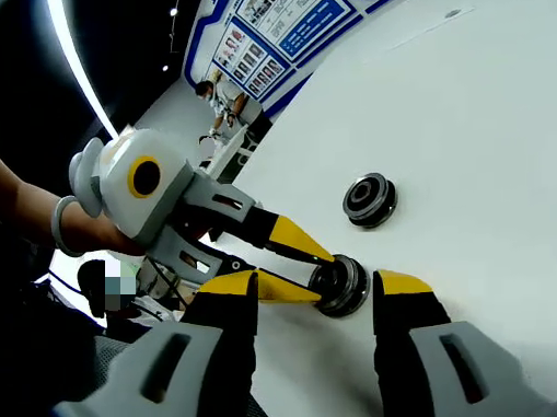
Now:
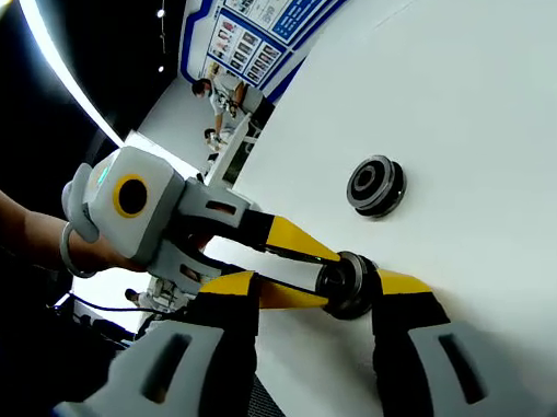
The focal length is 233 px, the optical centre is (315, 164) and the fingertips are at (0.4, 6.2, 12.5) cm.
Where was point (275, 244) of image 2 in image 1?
[277, 241]
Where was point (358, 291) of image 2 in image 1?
[349, 290]
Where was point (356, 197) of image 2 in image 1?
[351, 208]
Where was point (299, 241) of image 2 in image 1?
[300, 240]
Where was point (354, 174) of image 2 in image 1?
[351, 187]
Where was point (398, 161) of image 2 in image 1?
[392, 180]
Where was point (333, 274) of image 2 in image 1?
[326, 273]
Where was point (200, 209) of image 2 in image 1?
[207, 201]
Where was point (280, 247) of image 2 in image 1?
[282, 244]
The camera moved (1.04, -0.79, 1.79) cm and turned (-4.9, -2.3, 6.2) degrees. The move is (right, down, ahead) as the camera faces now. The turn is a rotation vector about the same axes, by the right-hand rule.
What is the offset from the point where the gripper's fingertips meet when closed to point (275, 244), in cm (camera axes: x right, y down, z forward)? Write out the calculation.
In image 1: (277, 241)
Lens distortion: small
Corrected for the turn = (277, 241) rotated by (4.9, 2.3, -6.2) degrees = (295, 222)
Disparity in y = 222 - 244 = -22 px
Pixels from centre = 222 - 164 = 58 px
Depth = (focal length * move down - pixels from centre * move ahead) / disparity = (233 * (-0.79) - 58 * 1.79) / (-22) = (-184.07 - 103.82) / (-22) = -287.89 / (-22) = 13.1 cm
Right of the camera ≈ -2.4 cm
Down from the camera ≈ 4.7 cm
Offset = (right, down, depth) - fingertips = (-2.4, 4.7, 13.1) - (0.4, 6.2, 12.5) = (-2.8, -1.5, 0.6) cm
Between the fingers? maybe
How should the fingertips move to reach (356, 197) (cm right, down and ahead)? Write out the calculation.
In image 1: (351, 208)
Lens distortion: small
Corrected for the turn = (351, 208) rotated by (4.9, 2.3, -6.2) degrees = (364, 183)
Disparity in y = 183 - 197 = -14 px
Pixels from centre = 183 - 164 = 19 px
Depth = (focal length * move down - pixels from centre * move ahead) / disparity = (233 * (-0.79) - 19 * 1.79) / (-14) = (-184.07 - 34.01) / (-14) = -218.08 / (-14) = 15.6 cm
Right of the camera = (x - centre x) * depth / focal length = (356 - 315) * 15.6 / 233 = 2.7 cm
Down from the camera = (y - centre y) * depth / focal length = (197 - 164) * 15.6 / 233 = 2.2 cm
Offset = (right, down, depth) - fingertips = (2.7, 2.2, 15.6) - (0.4, 6.2, 12.5) = (2.3, -4.0, 3.1) cm
Between the fingers? no
